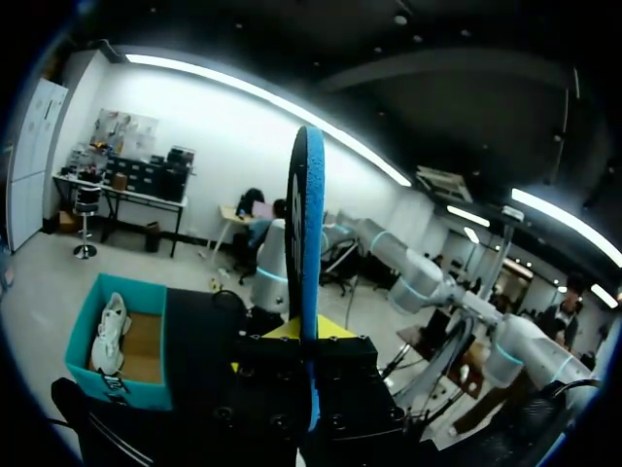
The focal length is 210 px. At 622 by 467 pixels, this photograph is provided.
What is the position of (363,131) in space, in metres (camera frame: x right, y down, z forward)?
(0.933, -1.905, 3.236)

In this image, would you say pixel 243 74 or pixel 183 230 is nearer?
pixel 243 74

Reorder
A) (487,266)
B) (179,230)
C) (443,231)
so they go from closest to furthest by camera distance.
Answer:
(179,230) → (487,266) → (443,231)

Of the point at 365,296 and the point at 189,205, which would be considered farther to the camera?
the point at 365,296

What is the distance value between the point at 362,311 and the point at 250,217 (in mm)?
2232

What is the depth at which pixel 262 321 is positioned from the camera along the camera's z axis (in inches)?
15.95

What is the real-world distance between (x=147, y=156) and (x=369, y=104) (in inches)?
137.17

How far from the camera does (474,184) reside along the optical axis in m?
2.887

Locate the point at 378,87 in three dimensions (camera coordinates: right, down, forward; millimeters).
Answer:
(988, -2238, 2313)

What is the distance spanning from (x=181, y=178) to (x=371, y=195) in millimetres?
3667

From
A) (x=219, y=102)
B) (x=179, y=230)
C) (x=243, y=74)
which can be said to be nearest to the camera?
(x=243, y=74)

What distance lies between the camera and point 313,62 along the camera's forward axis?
7.032 ft

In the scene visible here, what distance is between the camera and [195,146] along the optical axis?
7.465ft

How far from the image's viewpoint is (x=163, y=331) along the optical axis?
0.420m

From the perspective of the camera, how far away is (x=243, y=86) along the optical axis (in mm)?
1976

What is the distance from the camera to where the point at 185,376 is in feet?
1.415

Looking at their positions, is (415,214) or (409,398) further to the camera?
(415,214)

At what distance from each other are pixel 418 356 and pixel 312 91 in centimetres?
411.2

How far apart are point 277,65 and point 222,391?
10.927ft

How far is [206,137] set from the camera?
2313 mm

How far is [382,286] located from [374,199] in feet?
6.434

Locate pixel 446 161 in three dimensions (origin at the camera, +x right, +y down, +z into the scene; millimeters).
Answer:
(2540, -1460, 3064)

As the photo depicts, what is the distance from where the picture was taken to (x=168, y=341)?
518mm
